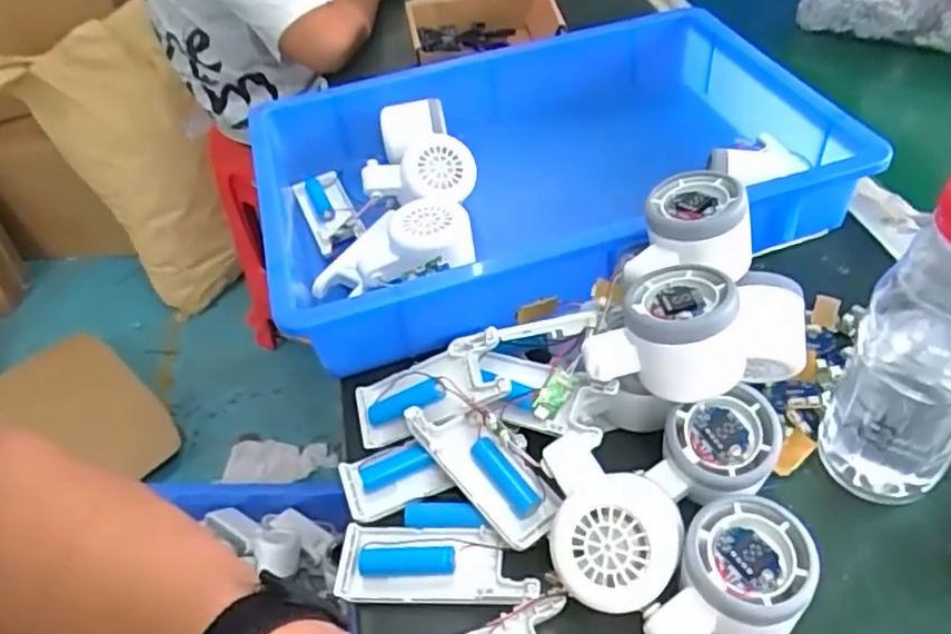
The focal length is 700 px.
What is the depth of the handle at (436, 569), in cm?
37.4
